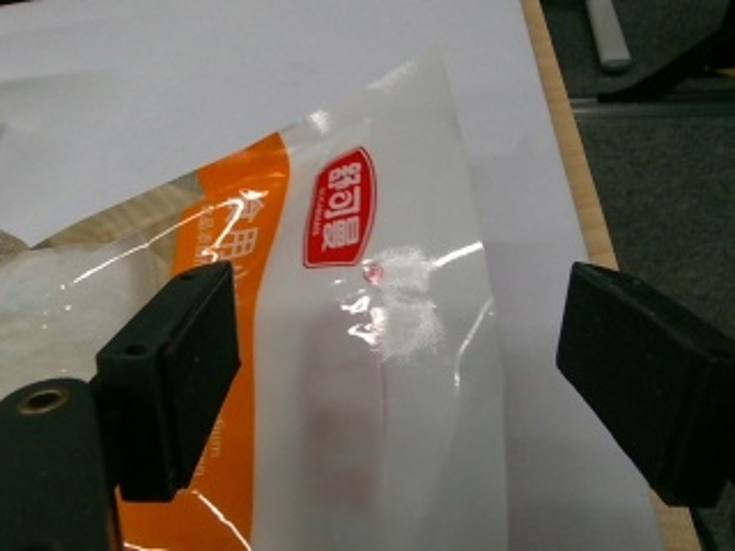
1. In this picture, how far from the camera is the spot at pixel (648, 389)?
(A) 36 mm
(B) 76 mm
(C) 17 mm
B
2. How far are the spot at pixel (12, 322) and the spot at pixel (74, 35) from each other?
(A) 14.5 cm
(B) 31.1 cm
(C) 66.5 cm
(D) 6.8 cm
B
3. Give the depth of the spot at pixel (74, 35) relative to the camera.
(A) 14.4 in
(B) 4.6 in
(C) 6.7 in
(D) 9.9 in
A
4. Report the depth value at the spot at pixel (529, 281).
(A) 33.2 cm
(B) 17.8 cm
B
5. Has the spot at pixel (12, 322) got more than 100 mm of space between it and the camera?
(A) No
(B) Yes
B
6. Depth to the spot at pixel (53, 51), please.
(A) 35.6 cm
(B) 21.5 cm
A
